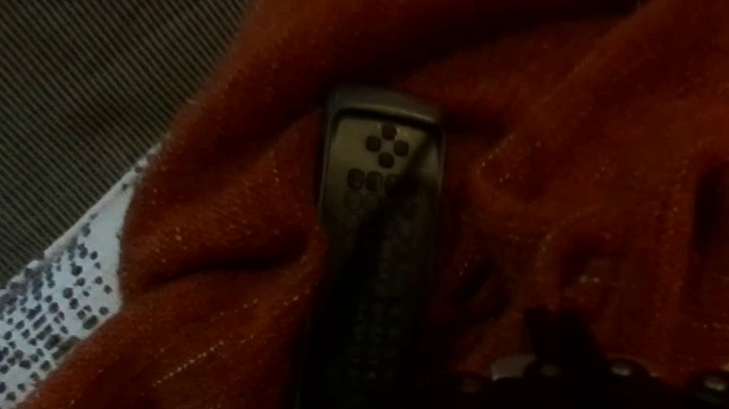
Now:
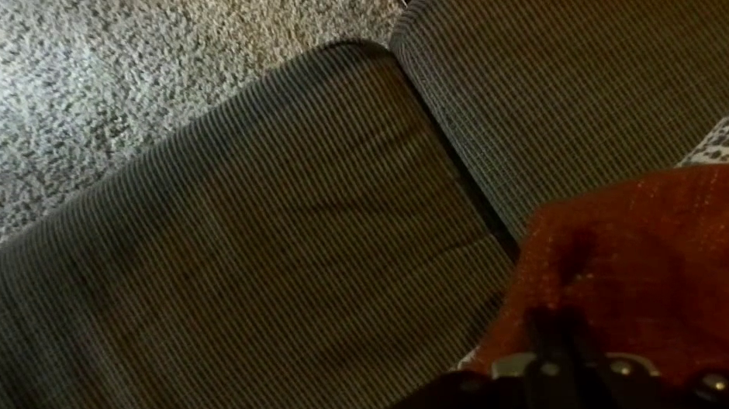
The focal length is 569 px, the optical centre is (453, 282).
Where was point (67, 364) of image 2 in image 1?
out of view
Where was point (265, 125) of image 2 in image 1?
out of view
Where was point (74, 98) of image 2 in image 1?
out of view
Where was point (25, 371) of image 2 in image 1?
out of view
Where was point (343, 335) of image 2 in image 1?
[94, 98]
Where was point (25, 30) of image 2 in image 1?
out of view
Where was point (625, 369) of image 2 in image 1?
on the gripper
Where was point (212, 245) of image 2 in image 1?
out of view
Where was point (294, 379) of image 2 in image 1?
[40, 149]
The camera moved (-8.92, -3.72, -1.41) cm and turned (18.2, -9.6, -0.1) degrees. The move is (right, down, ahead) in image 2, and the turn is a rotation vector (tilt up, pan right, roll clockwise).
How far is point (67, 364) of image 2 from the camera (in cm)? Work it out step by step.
In image 1: out of view, so can't triangulate
Depth: about 47.1 cm
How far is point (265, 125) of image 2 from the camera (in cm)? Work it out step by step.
In image 1: out of view, so can't triangulate
Depth: about 48.8 cm
